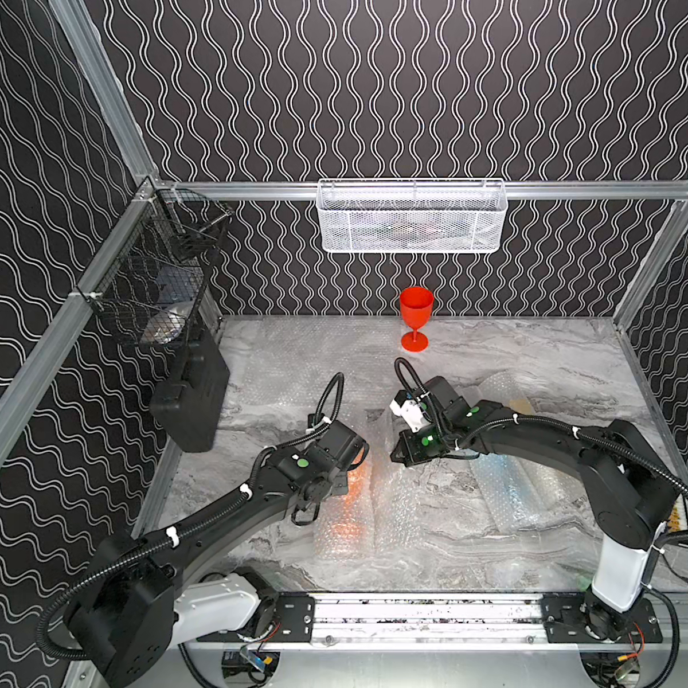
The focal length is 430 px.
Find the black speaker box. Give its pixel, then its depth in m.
(189, 401), 0.836 m
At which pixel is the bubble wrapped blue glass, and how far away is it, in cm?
(520, 495), 81.7 cm
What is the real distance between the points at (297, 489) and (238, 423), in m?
0.516
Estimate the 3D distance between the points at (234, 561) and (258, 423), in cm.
30.5
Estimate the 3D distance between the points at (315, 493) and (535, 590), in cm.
48.8
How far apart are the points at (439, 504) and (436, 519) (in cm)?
3.0
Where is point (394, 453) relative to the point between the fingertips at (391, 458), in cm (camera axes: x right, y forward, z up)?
0.6, -1.7, 1.6
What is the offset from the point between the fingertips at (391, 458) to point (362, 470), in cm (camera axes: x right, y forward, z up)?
-5.9, -2.5, -1.9
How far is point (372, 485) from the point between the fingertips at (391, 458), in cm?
6.7
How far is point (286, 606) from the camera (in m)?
0.776
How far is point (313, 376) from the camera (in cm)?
109.2
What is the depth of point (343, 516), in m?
0.799
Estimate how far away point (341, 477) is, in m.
0.766
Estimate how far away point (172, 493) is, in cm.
90.9
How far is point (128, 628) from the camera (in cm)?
39.9
